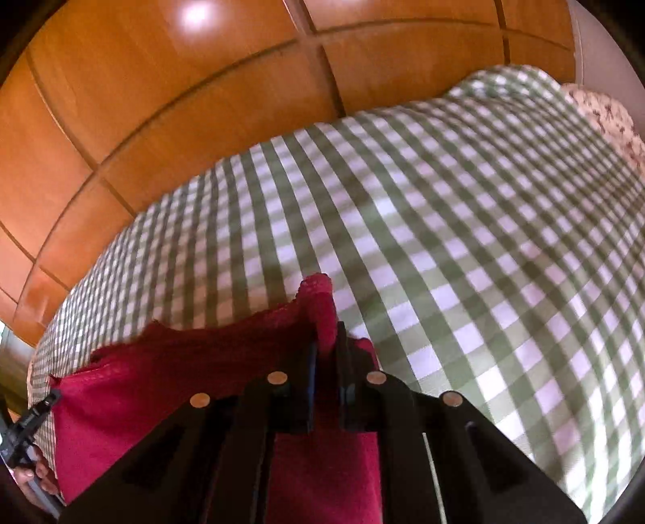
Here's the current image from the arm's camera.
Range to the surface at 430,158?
That's 21.0 centimeters.

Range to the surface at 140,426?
That's 13.7 centimeters.

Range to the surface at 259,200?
That's 23.8 centimeters.

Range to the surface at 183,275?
That's 22.3 centimeters.

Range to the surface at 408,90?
That's 31.3 centimeters.

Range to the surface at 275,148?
That's 27.1 centimeters.

